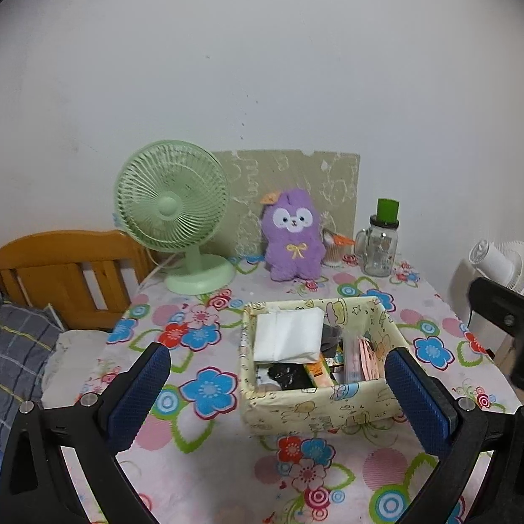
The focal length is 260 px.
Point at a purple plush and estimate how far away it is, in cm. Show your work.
Position in the image: (290, 223)
Opposite edges: (266, 237), (320, 232)
Span in pixels = √((320 - 266)² + (237 - 232)²) = 54 px
Real span ≈ 12.5 cm
Depth = focal length × real span / span in pixels = 260 × 12.5 / 54 = 60.2 cm
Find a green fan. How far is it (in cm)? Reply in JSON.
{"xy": [171, 190], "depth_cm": 39.6}
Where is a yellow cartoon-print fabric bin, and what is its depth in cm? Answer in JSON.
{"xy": [316, 408], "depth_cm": 23.3}
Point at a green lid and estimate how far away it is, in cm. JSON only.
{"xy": [386, 209], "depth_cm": 53.5}
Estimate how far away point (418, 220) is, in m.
0.695
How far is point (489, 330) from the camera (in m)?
1.002
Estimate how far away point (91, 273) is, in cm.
68.7
